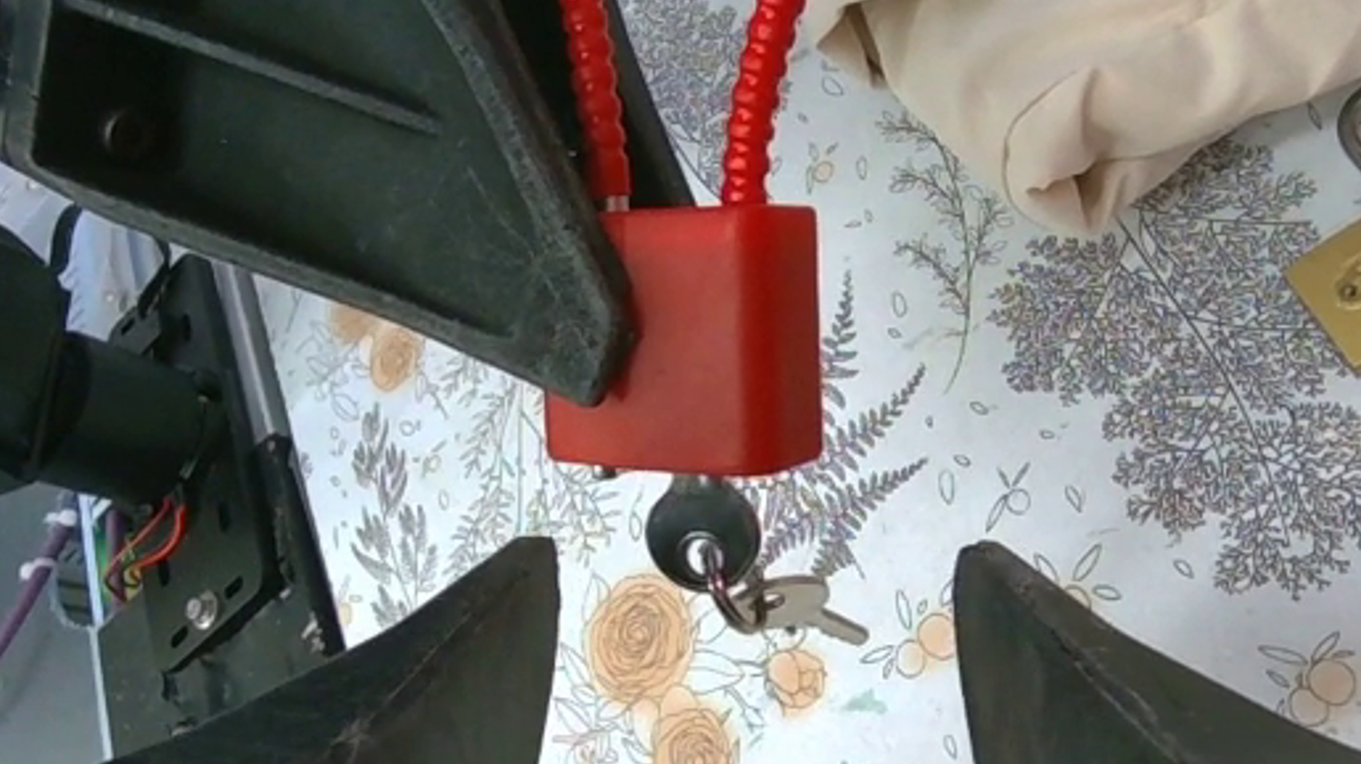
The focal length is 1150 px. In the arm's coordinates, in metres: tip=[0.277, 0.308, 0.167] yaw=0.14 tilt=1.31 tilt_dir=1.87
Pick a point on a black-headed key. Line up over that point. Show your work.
Black-headed key: pixel (701, 530)
Spot straight below the gripper: (755, 565)
Offset right in the picture ≈ -0.002 m
Offset up in the picture ≈ 0.002 m
Picture right, in the arm's axes = (cos(yaw), sin(yaw)) = (cos(0.14), sin(0.14)) = (0.990, 0.140)
Picture up, in the arm's axes = (-sin(yaw), cos(yaw)) = (-0.140, 0.990)
Move = offset right · picture right + offset up · picture up = -0.002 · (0.990, 0.140) + 0.002 · (-0.140, 0.990) = (-0.002, 0.002) m
New position = tip + move = (0.277, 0.308) + (-0.002, 0.002) = (0.275, 0.310) m
Distance to move = √((-0.002)² + 0.002²) = 0.003 m
Lined up already (within 0.02 m)? 0.003 < 0.02, so yes
